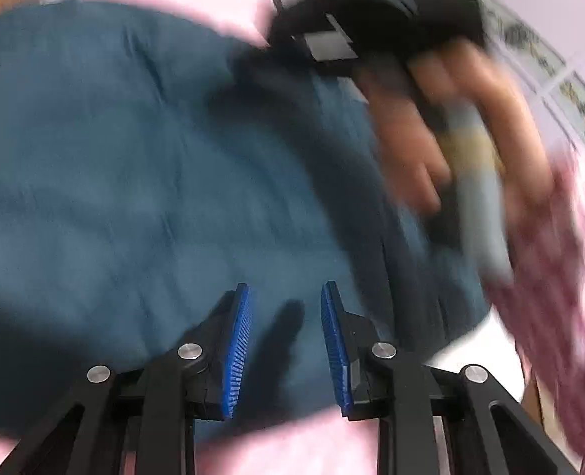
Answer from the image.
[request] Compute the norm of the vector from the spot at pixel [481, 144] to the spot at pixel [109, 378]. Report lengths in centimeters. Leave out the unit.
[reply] 16.2
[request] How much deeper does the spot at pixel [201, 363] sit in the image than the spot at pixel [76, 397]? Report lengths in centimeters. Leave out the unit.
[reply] 2.3
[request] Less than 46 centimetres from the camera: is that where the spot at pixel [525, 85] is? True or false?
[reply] False
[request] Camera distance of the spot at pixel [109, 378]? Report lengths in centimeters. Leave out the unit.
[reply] 6.3
